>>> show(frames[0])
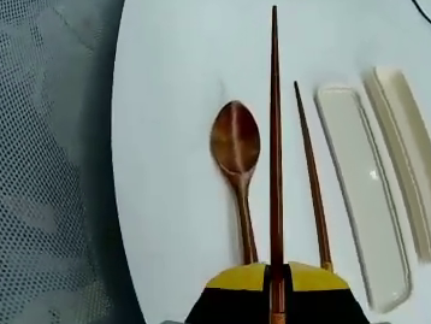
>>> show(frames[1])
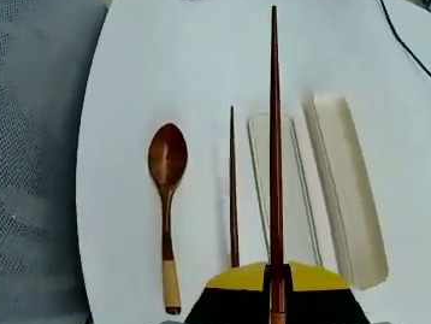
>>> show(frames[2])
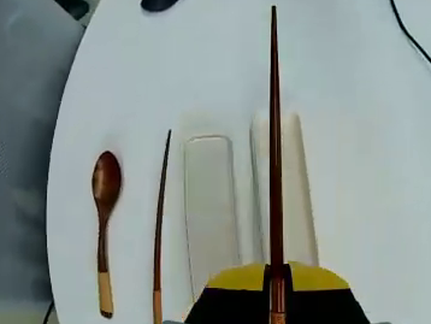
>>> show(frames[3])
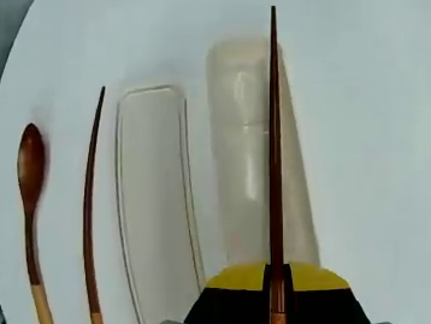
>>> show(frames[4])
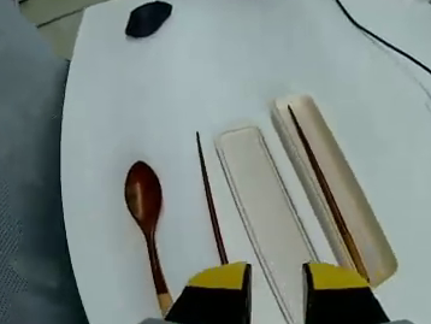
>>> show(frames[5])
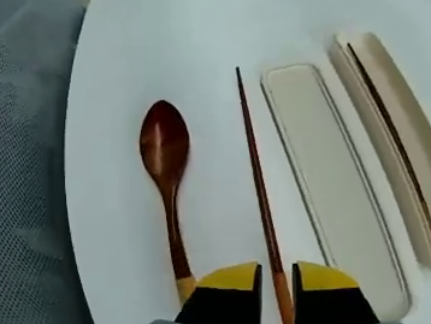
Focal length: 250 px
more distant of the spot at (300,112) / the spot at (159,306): spot at (300,112)
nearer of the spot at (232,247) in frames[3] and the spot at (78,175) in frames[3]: spot at (232,247) in frames[3]
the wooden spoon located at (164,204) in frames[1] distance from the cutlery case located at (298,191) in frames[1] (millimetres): 143
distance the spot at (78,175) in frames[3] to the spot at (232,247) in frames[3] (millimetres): 130
